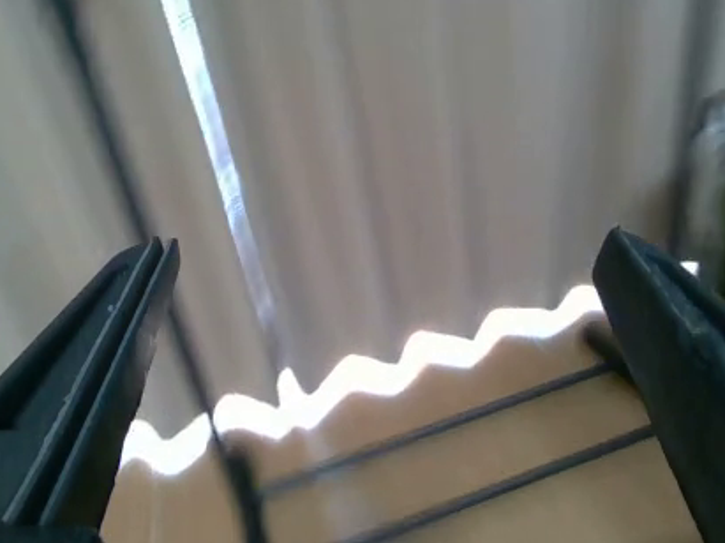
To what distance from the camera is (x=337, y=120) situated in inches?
39.18

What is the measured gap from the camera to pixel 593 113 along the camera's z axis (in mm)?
1151

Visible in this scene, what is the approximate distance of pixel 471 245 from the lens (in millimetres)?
1209

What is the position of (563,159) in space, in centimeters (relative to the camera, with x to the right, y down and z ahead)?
(39.8, -22.3, 117.6)

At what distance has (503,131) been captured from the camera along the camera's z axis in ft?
3.658

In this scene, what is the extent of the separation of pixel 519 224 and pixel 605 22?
0.402 meters

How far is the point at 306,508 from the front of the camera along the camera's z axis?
1030 millimetres

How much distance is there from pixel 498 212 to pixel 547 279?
0.730 ft

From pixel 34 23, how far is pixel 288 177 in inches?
17.31

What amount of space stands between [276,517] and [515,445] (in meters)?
0.451

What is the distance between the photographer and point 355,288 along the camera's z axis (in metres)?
1.176

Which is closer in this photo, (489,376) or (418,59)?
(418,59)

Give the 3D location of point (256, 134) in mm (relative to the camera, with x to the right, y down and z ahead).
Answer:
(-178, -229, 973)

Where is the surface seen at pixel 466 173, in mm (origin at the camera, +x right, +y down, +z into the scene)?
(197, -188, 1128)

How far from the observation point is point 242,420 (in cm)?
123.6

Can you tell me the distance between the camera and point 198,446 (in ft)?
3.957

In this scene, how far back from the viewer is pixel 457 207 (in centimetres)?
115.1

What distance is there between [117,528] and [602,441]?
2.957 ft

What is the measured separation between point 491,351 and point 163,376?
696 millimetres

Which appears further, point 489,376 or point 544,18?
point 489,376
